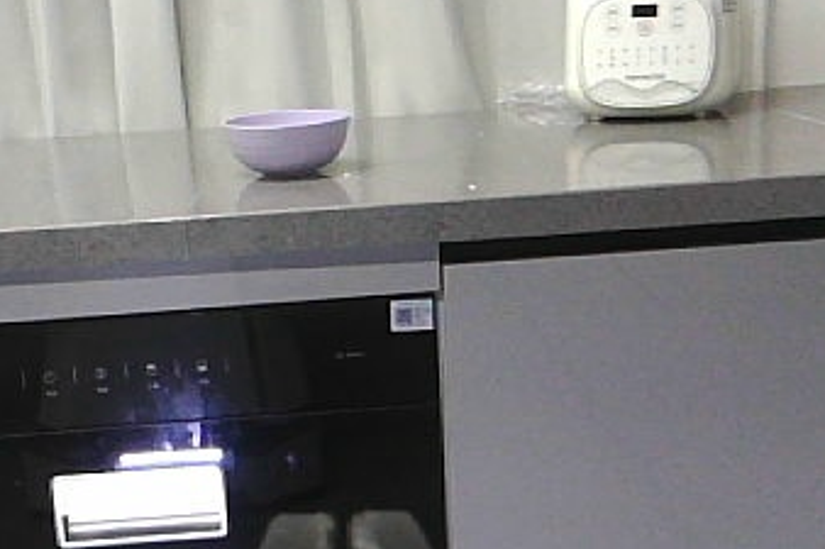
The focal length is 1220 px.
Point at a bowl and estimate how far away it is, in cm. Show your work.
Pixel: (289, 142)
Edges: (230, 143), (342, 143)
Size in pixels = 342 - 230 = 112 px
Physical size ≈ 11.2 cm
Depth = focal length · physical size / size in pixels = 1220 · 11.2 / 112 = 122.0 cm
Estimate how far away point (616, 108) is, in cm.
145.6
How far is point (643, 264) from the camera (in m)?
1.110
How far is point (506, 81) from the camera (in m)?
1.715
